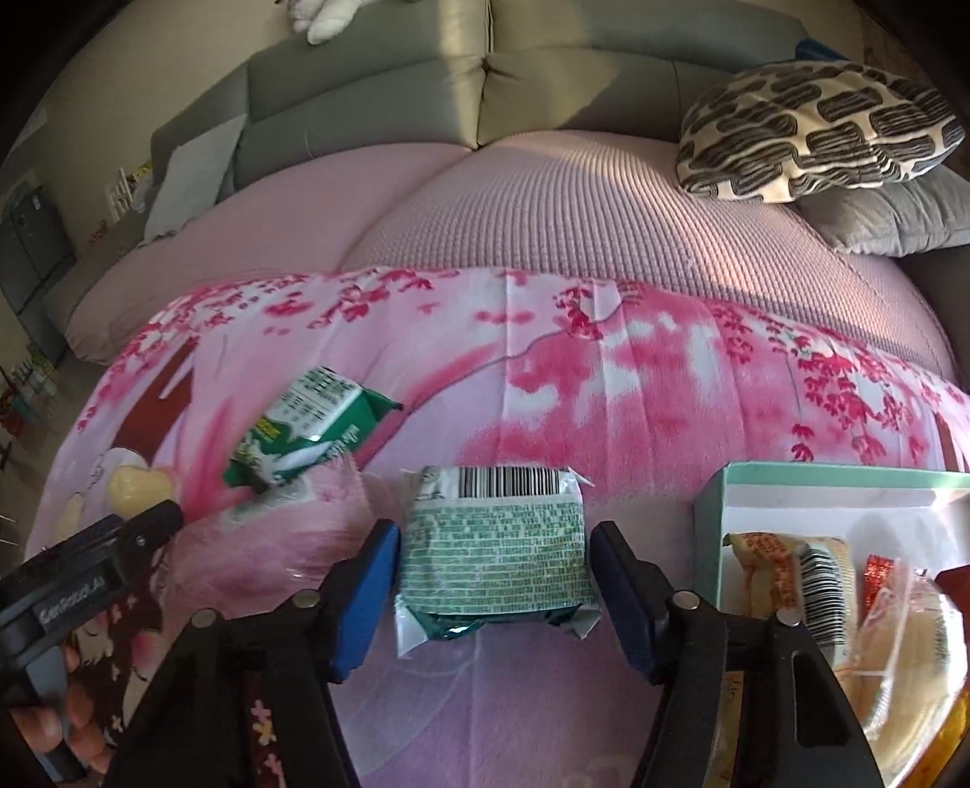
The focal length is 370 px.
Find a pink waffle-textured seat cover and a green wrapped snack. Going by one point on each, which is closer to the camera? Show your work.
Pink waffle-textured seat cover: at (576, 213), depth ≈ 26.9 cm
Green wrapped snack: at (495, 552), depth ≈ 10.7 cm
Depths: 10.7 < 26.9
Closer: green wrapped snack
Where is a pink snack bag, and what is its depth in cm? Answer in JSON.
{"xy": [267, 546], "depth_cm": 10.1}
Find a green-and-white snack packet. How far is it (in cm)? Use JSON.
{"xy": [304, 434], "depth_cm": 14.4}
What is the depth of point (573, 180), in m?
0.301
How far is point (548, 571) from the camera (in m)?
0.103
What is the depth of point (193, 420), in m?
0.177
